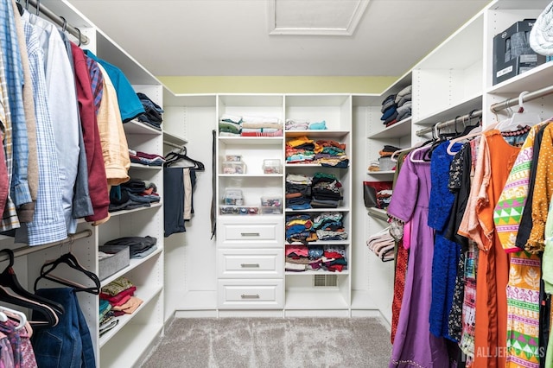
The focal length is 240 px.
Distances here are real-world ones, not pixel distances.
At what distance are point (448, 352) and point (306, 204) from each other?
1333 millimetres

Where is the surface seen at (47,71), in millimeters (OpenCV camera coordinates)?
(-768, -379, 810)

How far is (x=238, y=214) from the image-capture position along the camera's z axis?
2.24 metres

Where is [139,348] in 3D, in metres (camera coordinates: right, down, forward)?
(-0.96, 1.15, 1.69)

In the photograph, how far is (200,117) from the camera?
2508 mm

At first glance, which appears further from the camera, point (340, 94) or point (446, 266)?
point (340, 94)

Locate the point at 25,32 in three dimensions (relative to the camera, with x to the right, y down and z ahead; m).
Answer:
(-0.78, -0.47, 0.75)

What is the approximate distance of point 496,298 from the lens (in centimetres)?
89

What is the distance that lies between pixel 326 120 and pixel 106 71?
74.9 inches

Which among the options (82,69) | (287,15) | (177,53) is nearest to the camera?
(82,69)

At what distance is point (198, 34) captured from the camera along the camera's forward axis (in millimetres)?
1833

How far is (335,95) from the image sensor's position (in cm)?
222

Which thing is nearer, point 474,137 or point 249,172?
point 474,137

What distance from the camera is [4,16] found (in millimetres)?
642

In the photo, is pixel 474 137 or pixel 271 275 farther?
pixel 271 275

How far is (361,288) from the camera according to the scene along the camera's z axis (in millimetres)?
2551

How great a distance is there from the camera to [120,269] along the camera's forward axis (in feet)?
4.88

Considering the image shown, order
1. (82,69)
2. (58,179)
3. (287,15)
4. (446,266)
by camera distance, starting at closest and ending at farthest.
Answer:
(58,179) → (82,69) → (446,266) → (287,15)

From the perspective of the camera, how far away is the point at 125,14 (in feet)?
5.37

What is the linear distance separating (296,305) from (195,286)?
108 cm

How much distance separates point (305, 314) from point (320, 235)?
74 cm

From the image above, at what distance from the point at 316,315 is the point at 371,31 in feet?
7.89

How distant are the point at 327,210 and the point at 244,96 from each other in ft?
4.21
